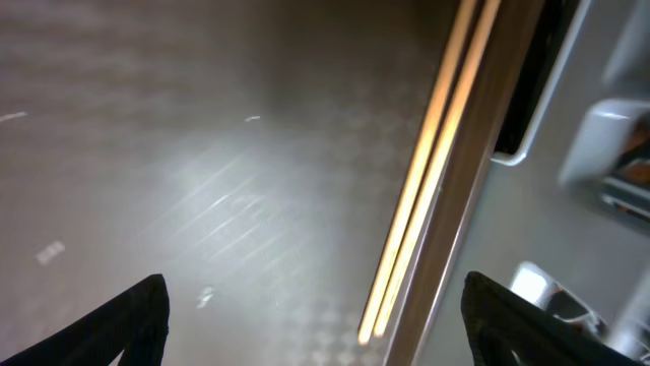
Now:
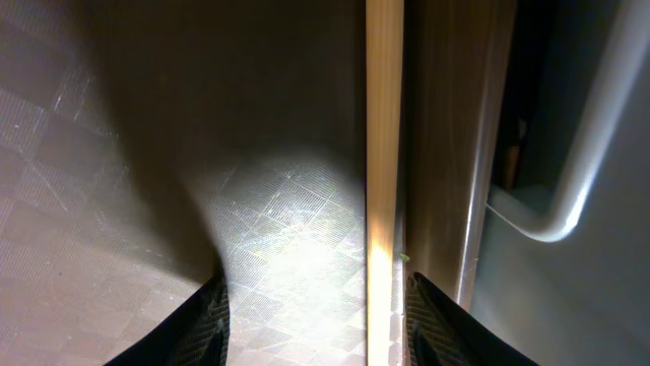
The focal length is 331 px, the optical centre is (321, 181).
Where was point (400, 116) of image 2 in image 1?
[465, 108]
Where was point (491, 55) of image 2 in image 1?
[509, 92]
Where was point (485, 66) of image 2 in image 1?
[507, 96]
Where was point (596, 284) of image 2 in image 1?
[535, 173]
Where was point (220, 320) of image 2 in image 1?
on the gripper
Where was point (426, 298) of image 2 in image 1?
on the gripper
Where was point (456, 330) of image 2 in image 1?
on the gripper
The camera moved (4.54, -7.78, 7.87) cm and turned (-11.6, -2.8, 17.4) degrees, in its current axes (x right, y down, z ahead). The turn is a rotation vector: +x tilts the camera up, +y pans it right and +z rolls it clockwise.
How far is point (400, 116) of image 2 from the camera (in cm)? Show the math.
Match in image 1: (465, 108)
Lens distortion: small
Without the rotation = (465, 108) rotated by (11.6, 2.8, -17.4) degrees = (455, -16)
Disparity in y = -16 − 116 = -132 px
Pixels from centre = -16 − 181 = -197 px
Depth = (focal length × move down − pixels from centre × move ahead) ÷ disparity = (331 × (-7.78) − (-197) × 7.87) ÷ (-132) = (-2575.18 − (-1550.39)) ÷ (-132) = -1024.79 ÷ (-132) = 7.8 cm
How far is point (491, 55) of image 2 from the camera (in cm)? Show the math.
Match in image 1: (509, 92)
Lens distortion: small
Without the rotation = (509, 92) rotated by (11.6, 2.8, -17.4) degrees = (500, -52)
Disparity in y = -52 − 55 = -107 px
Pixels from centre = -52 − 181 = -233 px
Depth = (focal length × move down − pixels from centre × move ahead) ÷ disparity = (331 × (-7.78) − (-233) × 7.87) ÷ (-107) = (-2575.18 − (-1833.71)) ÷ (-107) = -741.47 ÷ (-107) = 6.9 cm
